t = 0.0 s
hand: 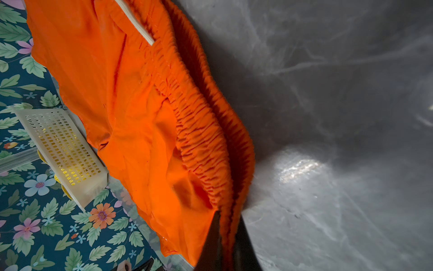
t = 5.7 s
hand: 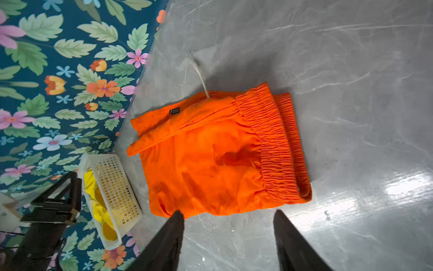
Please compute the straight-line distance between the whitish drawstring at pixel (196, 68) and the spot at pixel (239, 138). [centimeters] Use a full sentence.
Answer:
The distance from the whitish drawstring at pixel (196, 68) to the spot at pixel (239, 138) is 17.3 centimeters.
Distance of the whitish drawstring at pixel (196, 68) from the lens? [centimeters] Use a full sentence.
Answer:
The distance from the camera to the whitish drawstring at pixel (196, 68) comes out to 32.9 centimeters.
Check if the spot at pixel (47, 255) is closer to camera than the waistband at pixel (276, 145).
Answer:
No.
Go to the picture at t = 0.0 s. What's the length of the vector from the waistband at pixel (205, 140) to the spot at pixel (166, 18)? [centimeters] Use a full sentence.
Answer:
Taking depth into account, the waistband at pixel (205, 140) and the spot at pixel (166, 18) are 8.2 centimeters apart.
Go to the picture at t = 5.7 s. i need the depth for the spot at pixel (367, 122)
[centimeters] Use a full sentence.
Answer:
The distance from the camera to the spot at pixel (367, 122) is 19.3 centimeters.
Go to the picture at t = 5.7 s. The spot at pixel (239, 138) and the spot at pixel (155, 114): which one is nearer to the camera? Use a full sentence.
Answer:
Comparing the spot at pixel (239, 138) with the spot at pixel (155, 114), the nearer to the camera is the spot at pixel (239, 138).
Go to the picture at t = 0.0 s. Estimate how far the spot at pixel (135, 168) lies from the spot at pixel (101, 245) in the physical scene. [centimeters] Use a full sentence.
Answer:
distance from the spot at pixel (101, 245) to the spot at pixel (135, 168) is roughly 64.9 centimeters
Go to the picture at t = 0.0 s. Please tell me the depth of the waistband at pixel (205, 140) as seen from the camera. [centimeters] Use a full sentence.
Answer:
Looking through the camera, the waistband at pixel (205, 140) is about 10.4 centimeters away.
